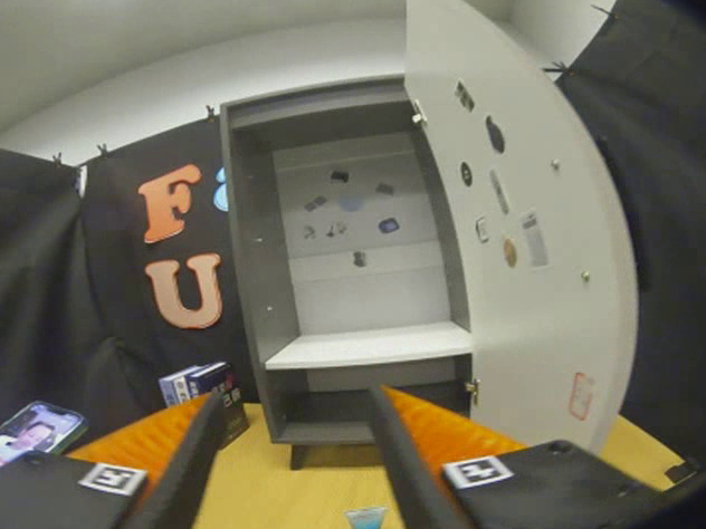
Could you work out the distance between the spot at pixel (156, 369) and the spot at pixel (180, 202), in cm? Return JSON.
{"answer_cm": 70.7}

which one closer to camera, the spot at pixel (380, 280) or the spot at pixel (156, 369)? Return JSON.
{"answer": "spot at pixel (380, 280)"}

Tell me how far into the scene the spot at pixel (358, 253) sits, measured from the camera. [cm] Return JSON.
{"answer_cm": 96.0}

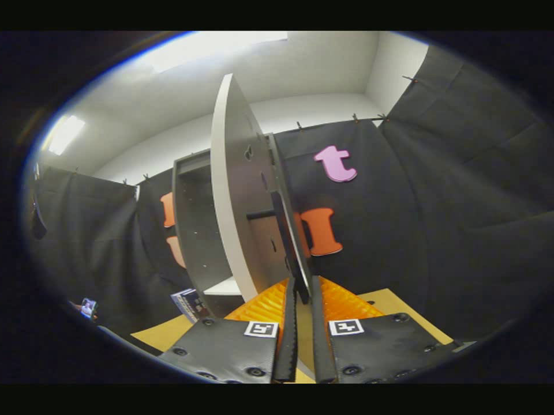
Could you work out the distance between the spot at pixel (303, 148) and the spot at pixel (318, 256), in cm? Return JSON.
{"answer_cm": 72.0}

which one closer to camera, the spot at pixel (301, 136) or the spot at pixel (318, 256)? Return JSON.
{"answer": "spot at pixel (318, 256)"}

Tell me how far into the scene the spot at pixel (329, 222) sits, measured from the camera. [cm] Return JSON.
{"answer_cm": 95.4}

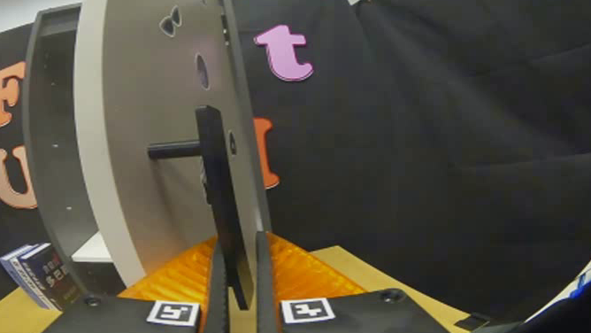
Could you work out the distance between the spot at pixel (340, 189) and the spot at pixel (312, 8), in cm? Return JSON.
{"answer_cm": 82.9}

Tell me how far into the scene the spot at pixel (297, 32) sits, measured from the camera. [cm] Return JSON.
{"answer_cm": 99.3}

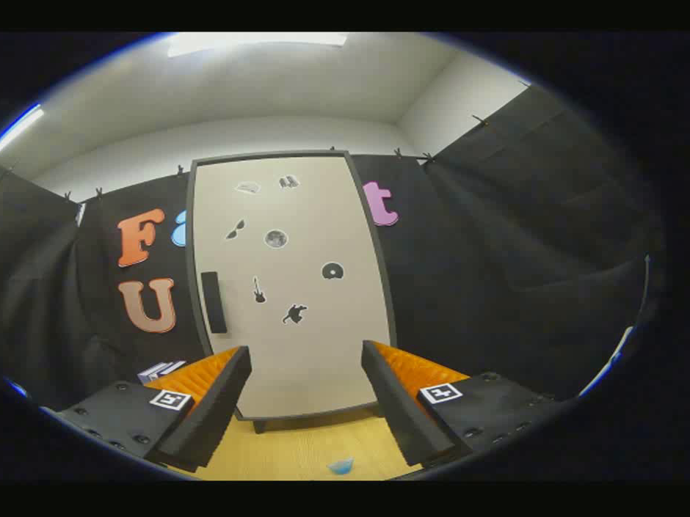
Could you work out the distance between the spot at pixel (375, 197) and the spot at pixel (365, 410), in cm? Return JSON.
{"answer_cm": 96.9}

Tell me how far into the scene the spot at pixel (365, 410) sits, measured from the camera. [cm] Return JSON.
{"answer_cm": 57.3}

